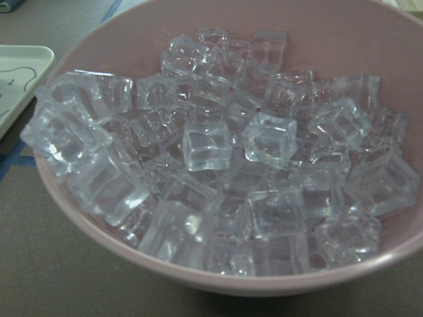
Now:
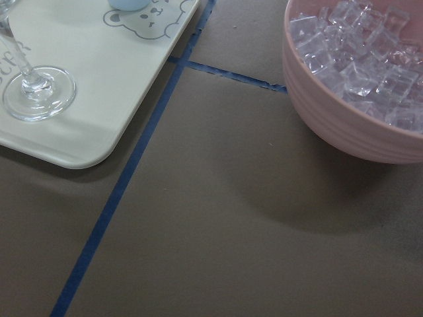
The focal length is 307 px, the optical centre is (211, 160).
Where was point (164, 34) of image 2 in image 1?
out of view
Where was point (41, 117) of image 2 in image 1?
out of view
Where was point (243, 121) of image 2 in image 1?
[75, 235]
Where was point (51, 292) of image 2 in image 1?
out of view
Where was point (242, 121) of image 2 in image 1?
[74, 237]
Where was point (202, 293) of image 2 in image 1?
out of view
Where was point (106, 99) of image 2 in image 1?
out of view
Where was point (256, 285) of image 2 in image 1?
out of view
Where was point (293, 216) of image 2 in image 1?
out of view
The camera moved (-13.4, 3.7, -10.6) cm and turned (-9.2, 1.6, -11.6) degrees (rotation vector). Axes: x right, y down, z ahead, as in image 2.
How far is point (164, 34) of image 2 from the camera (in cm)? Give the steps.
Same point in image 1: out of view, so can't triangulate
Estimated depth ≈ 36.5 cm
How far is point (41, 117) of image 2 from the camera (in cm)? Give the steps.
Same point in image 1: out of view, so can't triangulate
Estimated depth ≈ 29.9 cm
